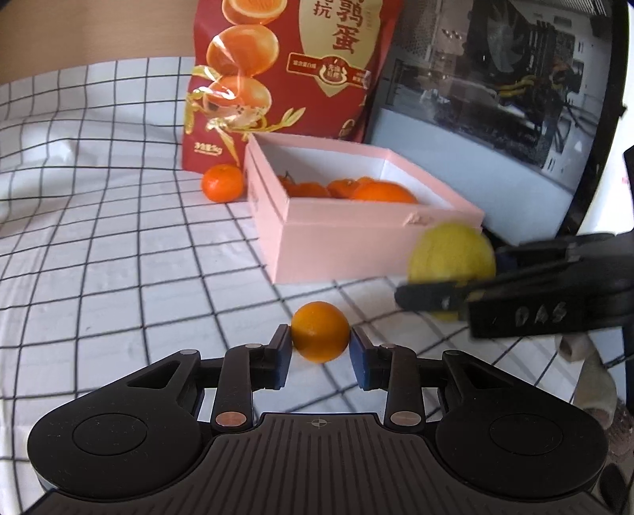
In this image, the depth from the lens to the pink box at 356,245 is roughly 215 millimeters.
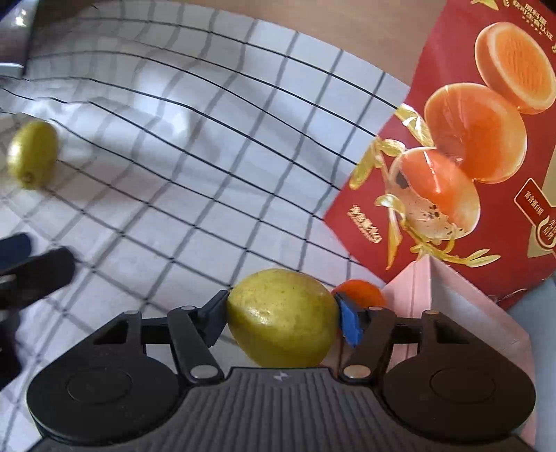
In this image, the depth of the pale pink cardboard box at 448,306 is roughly 197 millimeters.
